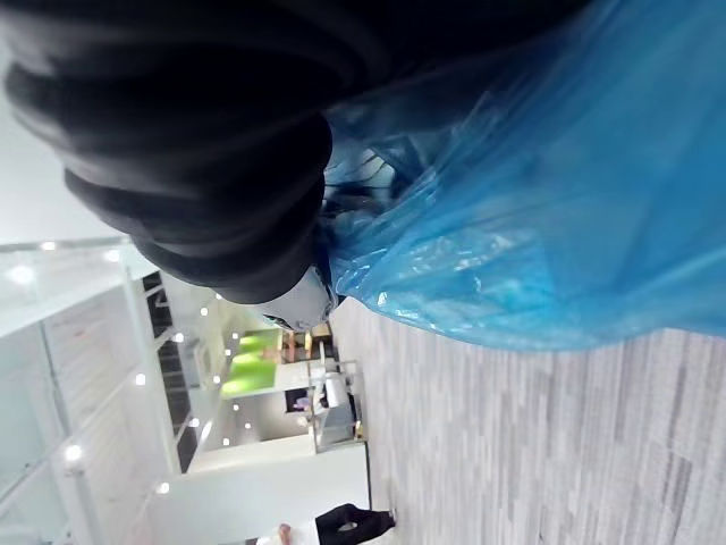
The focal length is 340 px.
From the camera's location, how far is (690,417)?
67.4cm

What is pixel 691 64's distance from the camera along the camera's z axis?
0.121 m

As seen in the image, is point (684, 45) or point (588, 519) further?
point (588, 519)

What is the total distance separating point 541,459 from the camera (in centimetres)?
111.9

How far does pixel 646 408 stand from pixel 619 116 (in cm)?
91.0

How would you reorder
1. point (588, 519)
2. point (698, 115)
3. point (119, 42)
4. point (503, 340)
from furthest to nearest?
point (588, 519) > point (503, 340) > point (698, 115) > point (119, 42)

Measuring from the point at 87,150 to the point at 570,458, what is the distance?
4.159 ft

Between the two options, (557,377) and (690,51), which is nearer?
(690,51)

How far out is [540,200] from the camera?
0.150 meters

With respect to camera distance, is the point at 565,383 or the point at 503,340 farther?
the point at 565,383

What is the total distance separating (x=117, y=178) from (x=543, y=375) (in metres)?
1.203

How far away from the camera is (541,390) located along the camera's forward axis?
1084mm

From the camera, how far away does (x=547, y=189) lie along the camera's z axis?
0.149 metres

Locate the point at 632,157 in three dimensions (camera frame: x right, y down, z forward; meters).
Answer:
(0.112, -0.051, 0.136)

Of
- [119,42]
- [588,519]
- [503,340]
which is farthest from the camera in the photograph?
[588,519]

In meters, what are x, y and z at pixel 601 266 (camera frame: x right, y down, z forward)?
(0.108, -0.008, 0.148)

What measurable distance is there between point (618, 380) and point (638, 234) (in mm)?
900

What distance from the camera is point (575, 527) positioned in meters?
1.002

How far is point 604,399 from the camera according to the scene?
0.869 m

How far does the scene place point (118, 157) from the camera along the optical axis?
12.0 cm

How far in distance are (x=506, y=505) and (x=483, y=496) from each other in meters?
0.182

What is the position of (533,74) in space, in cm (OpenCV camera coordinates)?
(7.6, -8.8, 14.3)

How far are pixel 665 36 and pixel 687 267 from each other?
0.087 metres
